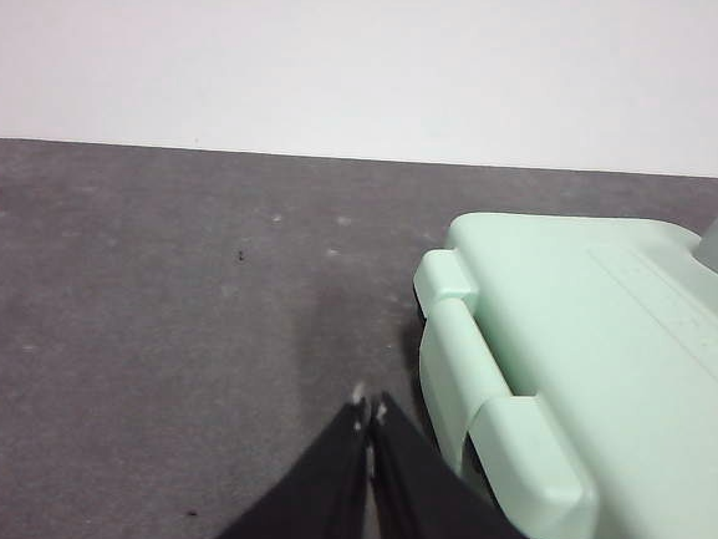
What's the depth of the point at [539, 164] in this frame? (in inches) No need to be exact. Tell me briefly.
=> 30 inches.
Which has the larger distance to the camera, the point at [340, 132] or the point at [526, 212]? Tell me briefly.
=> Looks like the point at [340, 132].
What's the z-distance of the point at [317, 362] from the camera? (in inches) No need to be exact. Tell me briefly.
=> Close to 14 inches.
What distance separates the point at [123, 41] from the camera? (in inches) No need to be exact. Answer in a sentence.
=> It's about 25 inches away.
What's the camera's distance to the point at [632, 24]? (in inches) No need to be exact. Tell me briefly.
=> 27 inches.
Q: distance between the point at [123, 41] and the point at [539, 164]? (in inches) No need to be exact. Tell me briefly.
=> Close to 21 inches.
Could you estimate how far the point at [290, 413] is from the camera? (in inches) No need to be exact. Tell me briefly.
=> Roughly 12 inches.
